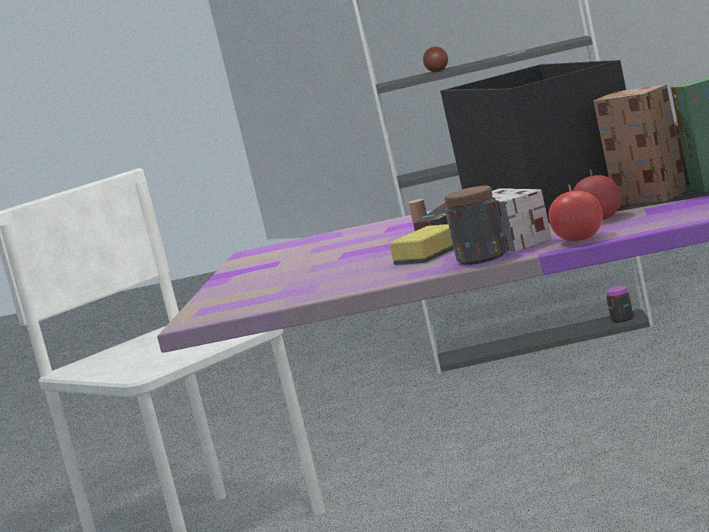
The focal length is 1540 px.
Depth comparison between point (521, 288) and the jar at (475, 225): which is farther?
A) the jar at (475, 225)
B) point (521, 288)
B
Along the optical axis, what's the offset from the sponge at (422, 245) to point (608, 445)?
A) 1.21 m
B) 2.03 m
A
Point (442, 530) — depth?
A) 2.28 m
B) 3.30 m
B
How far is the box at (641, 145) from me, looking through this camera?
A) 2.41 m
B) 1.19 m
A
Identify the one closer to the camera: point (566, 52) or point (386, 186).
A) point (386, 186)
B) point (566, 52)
B
